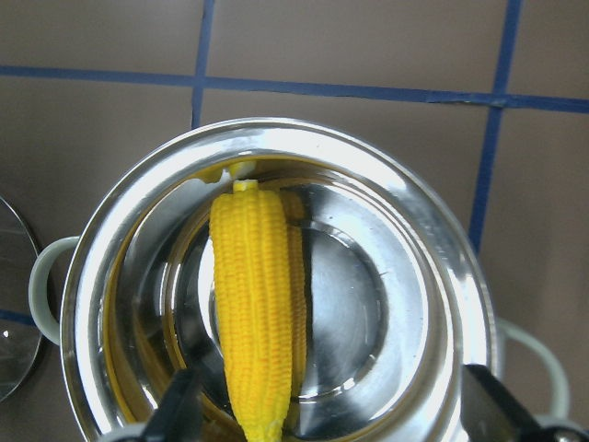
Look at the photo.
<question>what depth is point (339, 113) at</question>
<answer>~33.9 cm</answer>
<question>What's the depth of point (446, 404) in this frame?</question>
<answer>~22.3 cm</answer>
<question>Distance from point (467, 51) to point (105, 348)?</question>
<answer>~32.0 cm</answer>
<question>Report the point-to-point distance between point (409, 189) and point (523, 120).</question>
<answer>~16.4 cm</answer>
